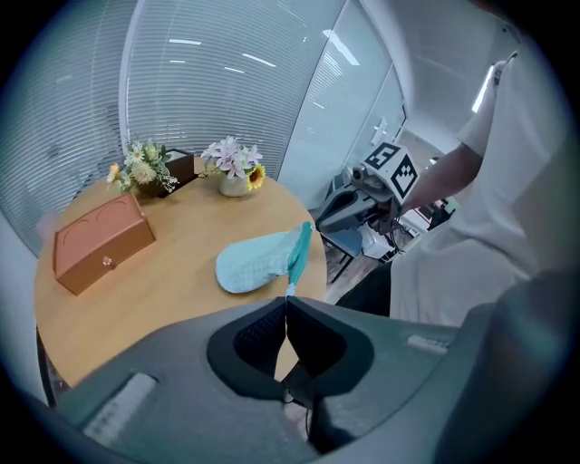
farther of point [227, 159] and point [365, 115] ... point [365, 115]
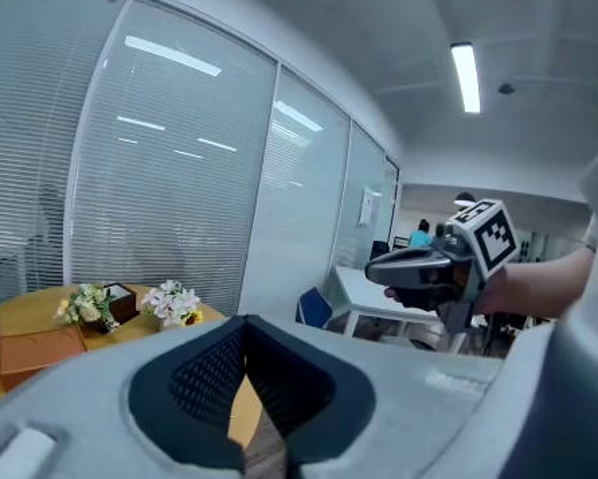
farther of point [258, 51] and point [401, 215] ... point [401, 215]
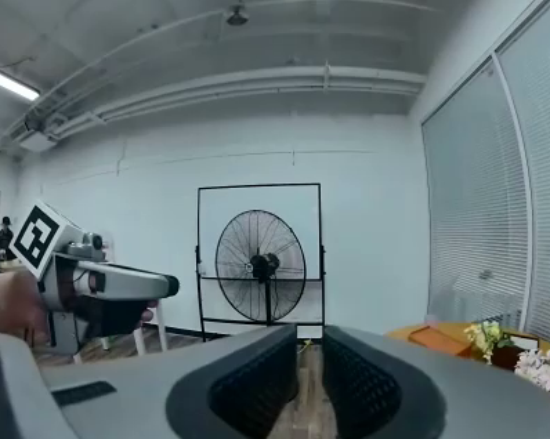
farther of point [366, 65] and point [466, 64] ... point [366, 65]
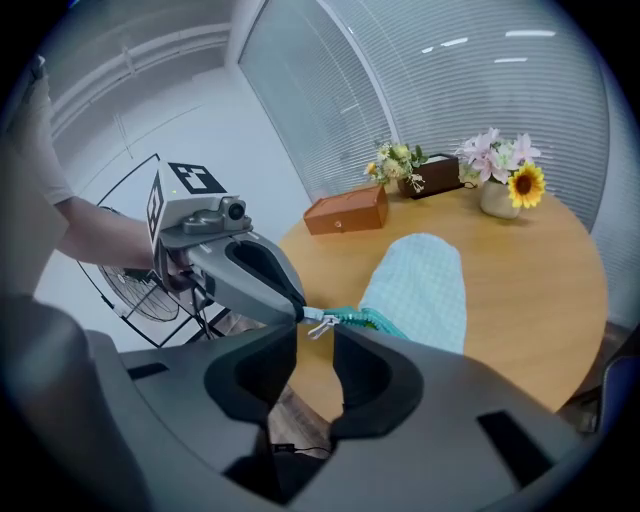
farther of point [194, 158] and point [329, 344] ... point [194, 158]
